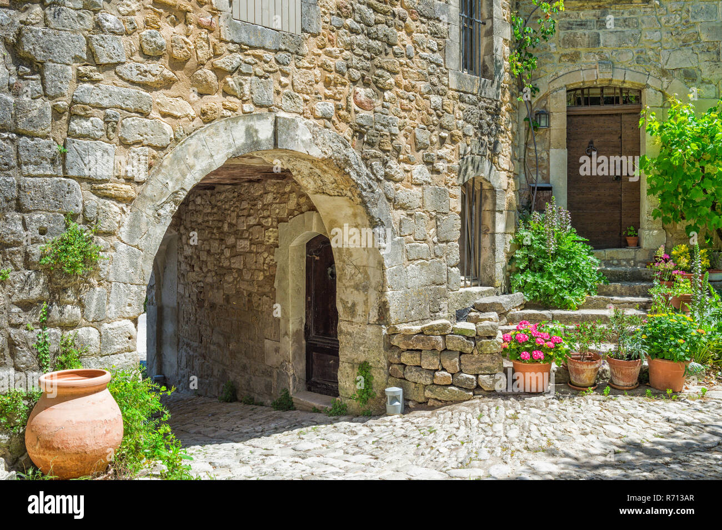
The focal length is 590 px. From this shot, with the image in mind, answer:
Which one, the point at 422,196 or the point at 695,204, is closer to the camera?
the point at 422,196

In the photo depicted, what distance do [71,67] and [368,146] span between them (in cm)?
261

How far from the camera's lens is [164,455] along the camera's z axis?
12.1 feet

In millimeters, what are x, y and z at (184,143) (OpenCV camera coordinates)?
(-1238, -854, 4117)

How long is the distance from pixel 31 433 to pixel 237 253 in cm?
489

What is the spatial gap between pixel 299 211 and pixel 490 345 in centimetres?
293

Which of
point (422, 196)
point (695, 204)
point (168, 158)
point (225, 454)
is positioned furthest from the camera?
point (695, 204)

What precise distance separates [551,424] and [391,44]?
12.1 feet

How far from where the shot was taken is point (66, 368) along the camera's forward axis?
364 cm

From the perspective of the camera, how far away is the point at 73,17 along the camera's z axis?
143 inches

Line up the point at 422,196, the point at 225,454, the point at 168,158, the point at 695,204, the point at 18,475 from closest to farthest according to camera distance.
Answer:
the point at 18,475 < the point at 168,158 < the point at 225,454 < the point at 422,196 < the point at 695,204

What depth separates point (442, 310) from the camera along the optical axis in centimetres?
631

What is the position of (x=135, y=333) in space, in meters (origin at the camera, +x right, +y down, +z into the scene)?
(-1.51, 0.46, 3.92)

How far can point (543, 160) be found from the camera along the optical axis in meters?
8.01

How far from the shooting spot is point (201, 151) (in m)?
4.22

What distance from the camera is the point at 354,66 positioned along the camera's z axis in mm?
5254

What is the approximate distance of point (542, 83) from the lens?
7.91 meters

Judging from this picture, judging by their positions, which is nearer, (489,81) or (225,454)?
(225,454)

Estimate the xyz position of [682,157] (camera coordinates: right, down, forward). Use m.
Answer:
(3.88, -1.30, 7.09)

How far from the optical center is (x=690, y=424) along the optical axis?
14.3 ft

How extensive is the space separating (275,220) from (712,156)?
5.33 metres

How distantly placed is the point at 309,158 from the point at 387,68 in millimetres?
1276
